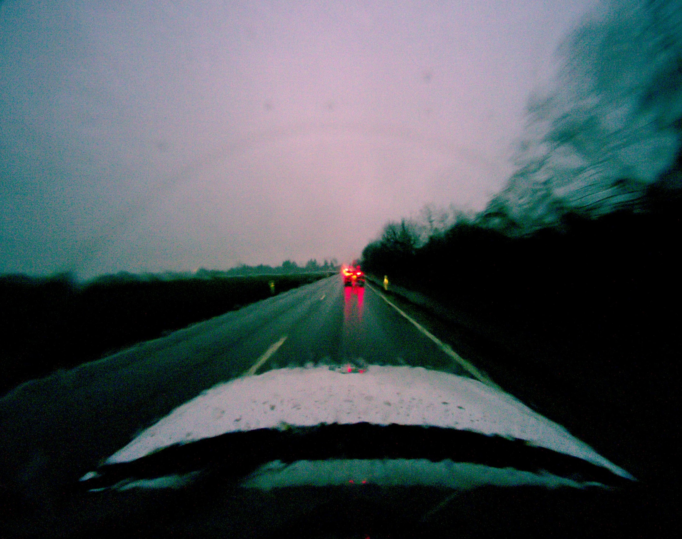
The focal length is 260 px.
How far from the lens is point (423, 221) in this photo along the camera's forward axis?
3455cm

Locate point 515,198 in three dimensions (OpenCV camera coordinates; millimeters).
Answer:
(8452, -3431, 12727)

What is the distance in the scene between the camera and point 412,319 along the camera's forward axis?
7655 millimetres

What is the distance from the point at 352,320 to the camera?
7.57 metres

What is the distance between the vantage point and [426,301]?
12.9 m

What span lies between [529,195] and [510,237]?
8.90 feet

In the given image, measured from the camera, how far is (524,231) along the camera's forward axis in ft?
39.8

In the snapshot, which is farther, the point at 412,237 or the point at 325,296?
the point at 412,237

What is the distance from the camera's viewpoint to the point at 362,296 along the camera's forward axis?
80.5 feet

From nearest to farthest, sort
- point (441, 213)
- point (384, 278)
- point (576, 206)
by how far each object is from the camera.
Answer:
point (576, 206)
point (384, 278)
point (441, 213)

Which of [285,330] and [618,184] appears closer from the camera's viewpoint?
[285,330]

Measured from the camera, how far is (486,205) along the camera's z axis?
1412 cm

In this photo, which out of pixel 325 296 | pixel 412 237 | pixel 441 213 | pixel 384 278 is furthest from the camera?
pixel 412 237

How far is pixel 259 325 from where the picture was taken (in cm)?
740

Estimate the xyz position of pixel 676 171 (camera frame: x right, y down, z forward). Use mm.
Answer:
(8820, -2526, 6801)

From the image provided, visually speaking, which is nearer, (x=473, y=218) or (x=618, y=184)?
(x=618, y=184)

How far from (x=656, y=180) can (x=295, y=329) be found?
12245mm

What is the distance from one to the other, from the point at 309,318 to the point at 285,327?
53.2 inches

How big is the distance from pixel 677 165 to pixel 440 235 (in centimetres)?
1549

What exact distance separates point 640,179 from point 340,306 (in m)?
10.2

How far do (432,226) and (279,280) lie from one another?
22.2m

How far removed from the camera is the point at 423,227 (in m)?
33.7

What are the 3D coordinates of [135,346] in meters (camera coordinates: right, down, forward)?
(-4.90, 1.80, 5.96)
